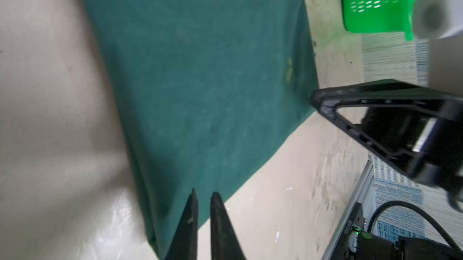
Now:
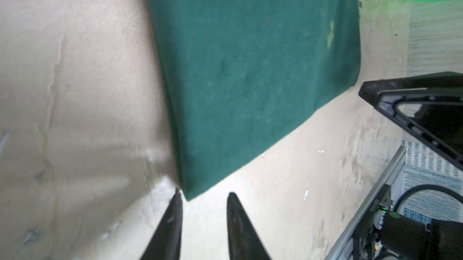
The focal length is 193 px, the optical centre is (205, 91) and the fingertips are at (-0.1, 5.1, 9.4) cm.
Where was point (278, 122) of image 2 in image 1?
[244, 164]
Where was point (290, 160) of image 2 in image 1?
[258, 206]
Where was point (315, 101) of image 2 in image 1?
[279, 136]
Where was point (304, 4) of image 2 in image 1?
[260, 51]
